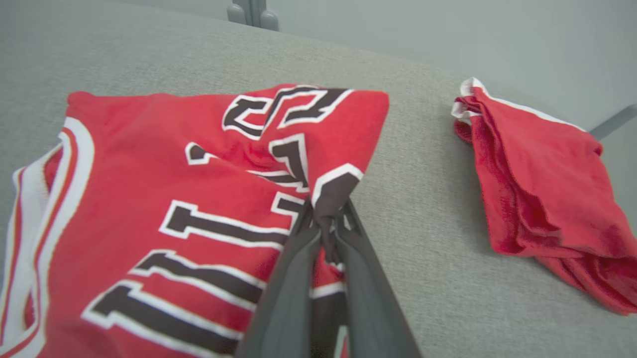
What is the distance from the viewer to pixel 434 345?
0.495 feet

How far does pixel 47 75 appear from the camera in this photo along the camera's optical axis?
0.21m

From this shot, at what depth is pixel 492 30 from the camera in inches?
19.52

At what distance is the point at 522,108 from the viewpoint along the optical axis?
228 millimetres

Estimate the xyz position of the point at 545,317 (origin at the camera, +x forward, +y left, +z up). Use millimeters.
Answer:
(168, -165, -101)

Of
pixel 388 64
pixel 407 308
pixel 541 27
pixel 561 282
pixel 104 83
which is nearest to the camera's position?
pixel 407 308

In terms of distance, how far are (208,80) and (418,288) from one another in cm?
24.6

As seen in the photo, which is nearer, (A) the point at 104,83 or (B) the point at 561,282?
(B) the point at 561,282

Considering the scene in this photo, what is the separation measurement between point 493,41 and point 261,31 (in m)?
0.51

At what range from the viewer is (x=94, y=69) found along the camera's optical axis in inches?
8.72

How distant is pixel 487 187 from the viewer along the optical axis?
171mm

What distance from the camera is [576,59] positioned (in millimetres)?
508

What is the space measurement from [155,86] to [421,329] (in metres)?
0.28

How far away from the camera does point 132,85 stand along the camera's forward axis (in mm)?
215

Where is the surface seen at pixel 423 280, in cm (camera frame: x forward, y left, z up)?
(16.8, -7.3, -7.1)

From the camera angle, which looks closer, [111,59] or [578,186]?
[578,186]

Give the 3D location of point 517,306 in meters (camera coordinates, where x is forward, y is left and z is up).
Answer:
(0.169, -0.143, -0.091)

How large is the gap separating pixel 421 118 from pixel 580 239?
0.15 metres

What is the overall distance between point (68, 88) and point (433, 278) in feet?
1.10

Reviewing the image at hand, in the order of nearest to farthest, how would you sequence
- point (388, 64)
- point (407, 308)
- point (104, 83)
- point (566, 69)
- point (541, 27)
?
point (407, 308) → point (104, 83) → point (388, 64) → point (541, 27) → point (566, 69)

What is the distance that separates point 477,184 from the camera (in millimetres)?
213

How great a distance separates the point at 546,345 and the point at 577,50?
2.126 feet

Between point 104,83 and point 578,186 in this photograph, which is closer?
point 578,186
